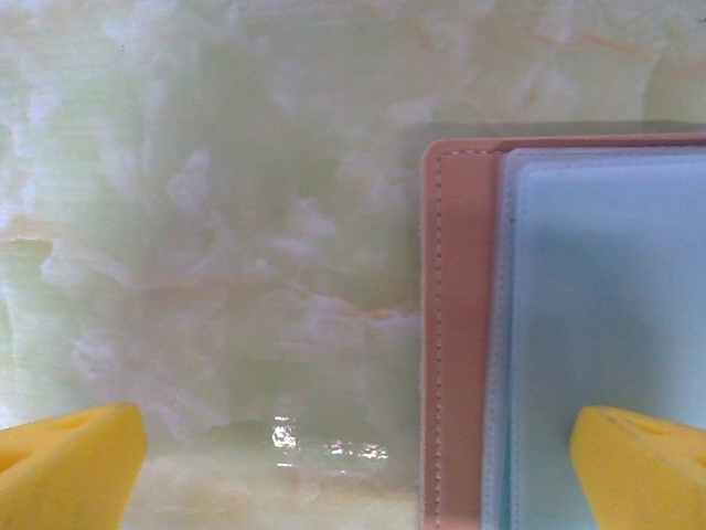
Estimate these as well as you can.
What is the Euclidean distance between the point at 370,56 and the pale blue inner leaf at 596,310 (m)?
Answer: about 0.074 m
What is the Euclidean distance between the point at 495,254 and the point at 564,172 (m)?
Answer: about 0.021 m
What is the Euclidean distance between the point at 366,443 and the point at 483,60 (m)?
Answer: about 0.094 m
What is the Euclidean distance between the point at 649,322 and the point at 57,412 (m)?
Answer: about 0.145 m
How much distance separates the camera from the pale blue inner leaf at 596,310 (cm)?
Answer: about 8.8 cm
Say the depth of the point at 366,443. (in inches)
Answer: about 4.2 in
